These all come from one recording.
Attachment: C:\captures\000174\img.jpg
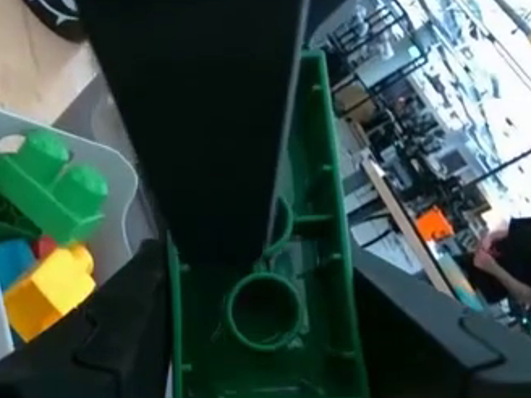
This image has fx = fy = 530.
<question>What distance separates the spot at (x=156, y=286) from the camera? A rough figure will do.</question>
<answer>81 millimetres</answer>
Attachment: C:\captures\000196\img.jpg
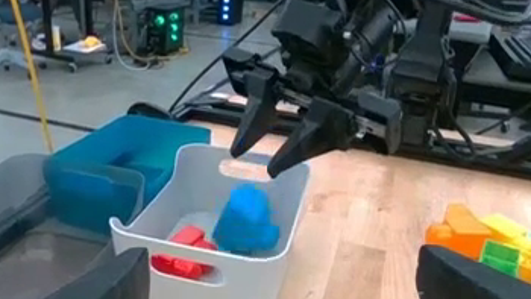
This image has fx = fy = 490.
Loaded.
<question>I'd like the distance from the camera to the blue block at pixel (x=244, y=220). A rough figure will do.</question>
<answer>433 millimetres</answer>
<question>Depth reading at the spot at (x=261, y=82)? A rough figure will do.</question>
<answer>452 millimetres</answer>
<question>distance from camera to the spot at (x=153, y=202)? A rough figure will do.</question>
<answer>444 millimetres</answer>
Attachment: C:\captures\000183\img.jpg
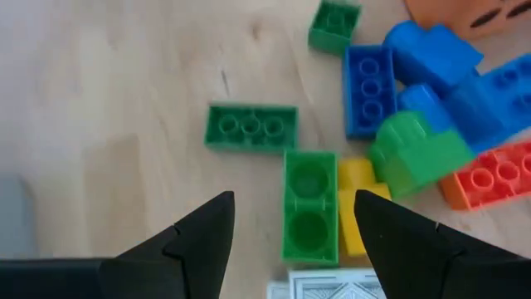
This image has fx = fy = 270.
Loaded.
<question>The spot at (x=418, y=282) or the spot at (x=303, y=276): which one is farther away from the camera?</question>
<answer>the spot at (x=303, y=276)</answer>
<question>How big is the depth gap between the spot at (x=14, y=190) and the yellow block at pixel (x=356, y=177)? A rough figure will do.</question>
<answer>40 millimetres</answer>
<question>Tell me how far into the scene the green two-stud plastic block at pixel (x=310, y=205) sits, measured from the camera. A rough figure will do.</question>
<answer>156 millimetres</answer>
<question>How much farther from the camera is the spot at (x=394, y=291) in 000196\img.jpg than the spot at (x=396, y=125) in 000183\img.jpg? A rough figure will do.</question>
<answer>310 millimetres</answer>
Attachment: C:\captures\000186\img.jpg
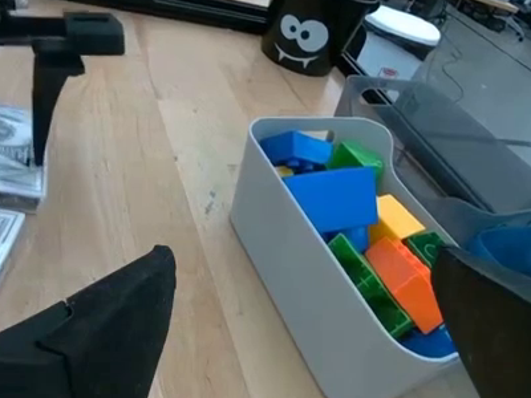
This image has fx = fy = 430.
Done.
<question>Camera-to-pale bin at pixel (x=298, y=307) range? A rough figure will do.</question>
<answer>266 millimetres</answer>
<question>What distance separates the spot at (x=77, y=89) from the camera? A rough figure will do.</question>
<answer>400 millimetres</answer>
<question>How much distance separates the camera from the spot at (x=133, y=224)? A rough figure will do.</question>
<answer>305 millimetres</answer>
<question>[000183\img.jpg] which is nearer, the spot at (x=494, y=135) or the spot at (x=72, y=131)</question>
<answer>the spot at (x=494, y=135)</answer>
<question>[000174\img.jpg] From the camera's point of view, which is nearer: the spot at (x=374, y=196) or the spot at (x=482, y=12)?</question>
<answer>the spot at (x=374, y=196)</answer>
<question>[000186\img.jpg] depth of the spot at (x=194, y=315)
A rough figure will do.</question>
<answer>269 millimetres</answer>
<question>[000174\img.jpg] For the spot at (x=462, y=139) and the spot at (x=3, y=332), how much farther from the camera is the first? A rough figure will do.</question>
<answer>4455 millimetres</answer>
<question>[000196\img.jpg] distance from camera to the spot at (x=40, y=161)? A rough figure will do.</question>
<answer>469 millimetres</answer>
